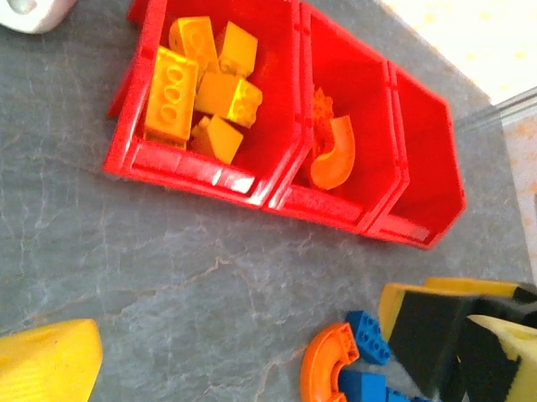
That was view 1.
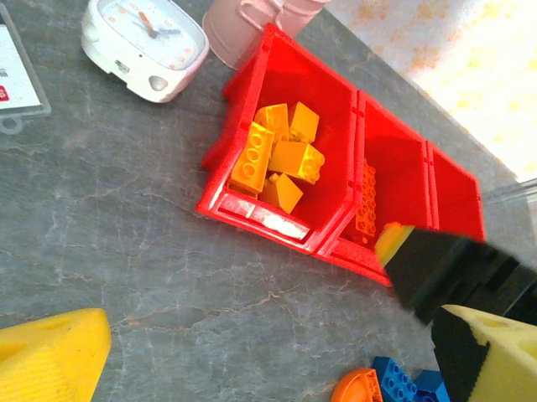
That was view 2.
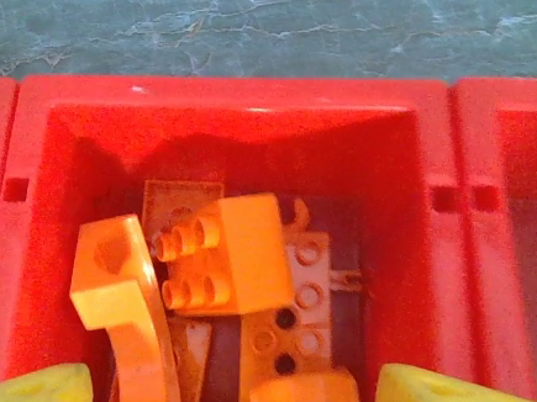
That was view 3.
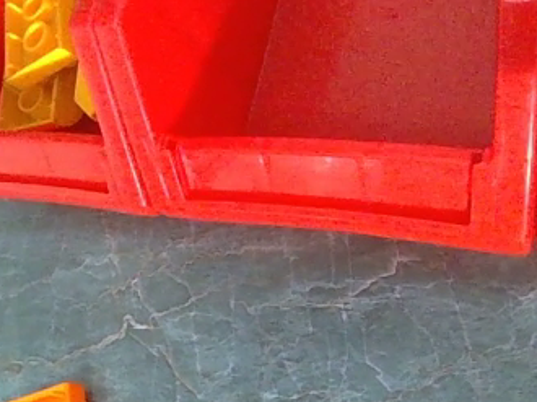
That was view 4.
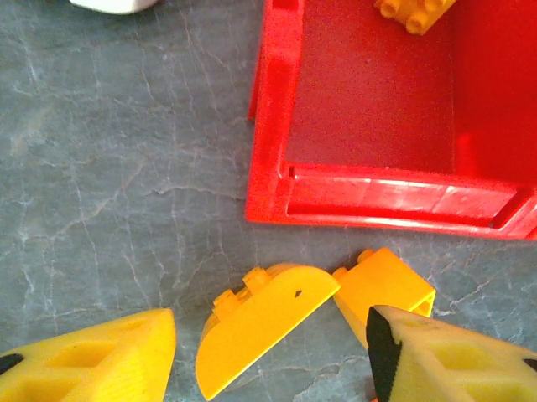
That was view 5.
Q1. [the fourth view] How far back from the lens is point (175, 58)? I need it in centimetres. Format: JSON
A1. {"estimate_cm": 20.5}

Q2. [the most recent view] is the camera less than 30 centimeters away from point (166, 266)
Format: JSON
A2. {"estimate": true}

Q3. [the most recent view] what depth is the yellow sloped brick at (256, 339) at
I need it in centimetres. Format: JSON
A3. {"estimate_cm": 11.9}

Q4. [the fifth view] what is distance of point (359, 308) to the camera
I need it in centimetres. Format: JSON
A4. {"estimate_cm": 13.4}

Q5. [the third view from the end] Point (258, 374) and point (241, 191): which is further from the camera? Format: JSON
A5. {"estimate": "point (241, 191)"}

